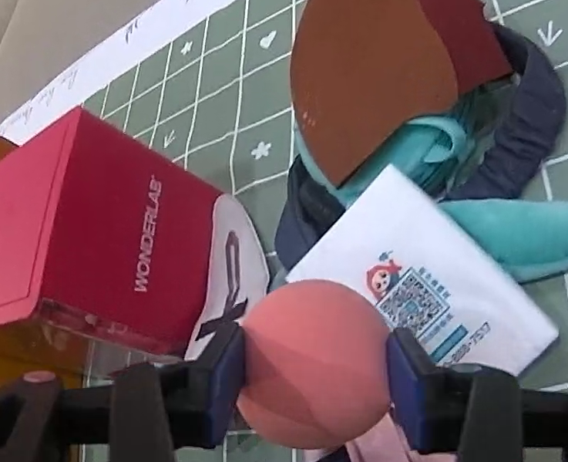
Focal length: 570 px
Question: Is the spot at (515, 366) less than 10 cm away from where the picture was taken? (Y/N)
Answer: N

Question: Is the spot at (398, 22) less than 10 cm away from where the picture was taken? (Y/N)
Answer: N

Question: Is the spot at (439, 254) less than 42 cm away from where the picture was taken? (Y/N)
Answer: Y

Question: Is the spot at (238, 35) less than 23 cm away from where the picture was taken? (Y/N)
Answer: N

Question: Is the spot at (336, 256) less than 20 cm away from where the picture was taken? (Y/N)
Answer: N

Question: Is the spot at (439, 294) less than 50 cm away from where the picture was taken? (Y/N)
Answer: Y

